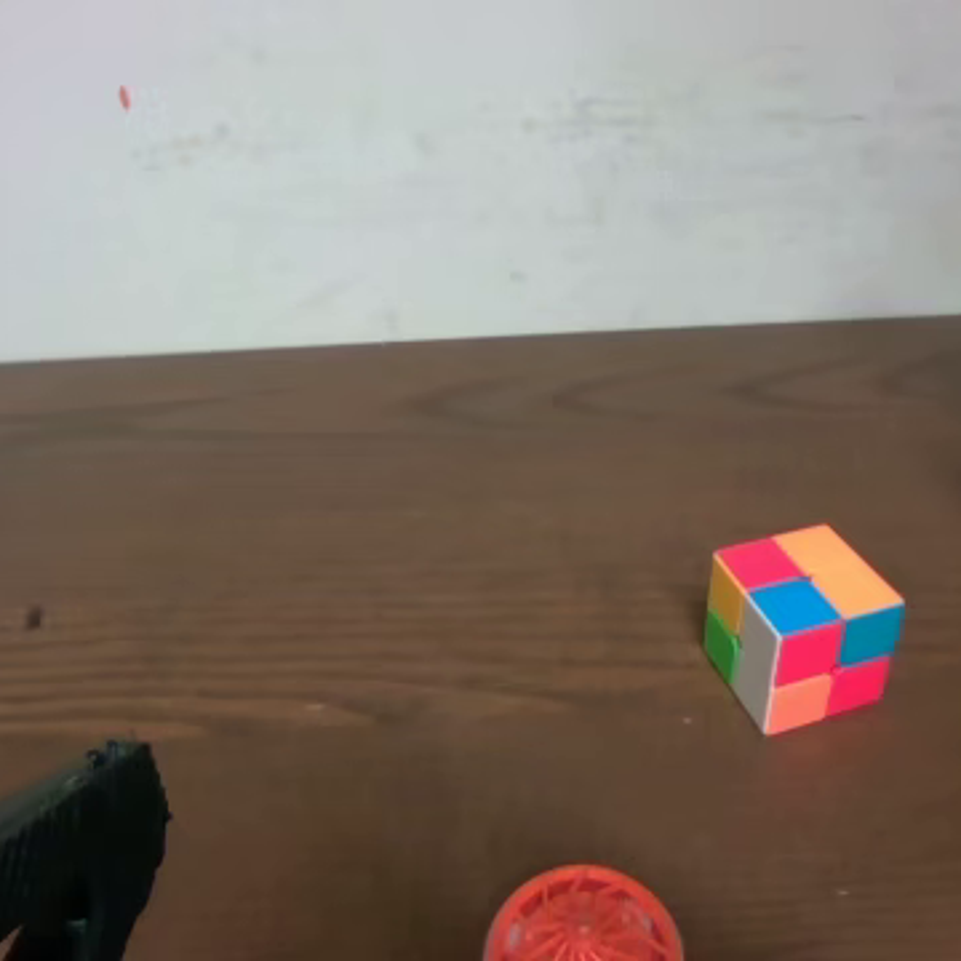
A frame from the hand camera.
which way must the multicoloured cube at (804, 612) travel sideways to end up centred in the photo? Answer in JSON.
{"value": "left"}

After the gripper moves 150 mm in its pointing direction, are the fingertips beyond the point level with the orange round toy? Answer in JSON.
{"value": true}

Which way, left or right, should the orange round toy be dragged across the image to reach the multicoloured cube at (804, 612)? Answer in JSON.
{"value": "right"}

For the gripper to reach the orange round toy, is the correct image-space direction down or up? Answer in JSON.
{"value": "down"}

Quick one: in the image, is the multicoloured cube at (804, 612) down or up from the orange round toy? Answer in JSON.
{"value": "up"}

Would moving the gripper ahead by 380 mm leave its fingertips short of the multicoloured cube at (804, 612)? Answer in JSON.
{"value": false}

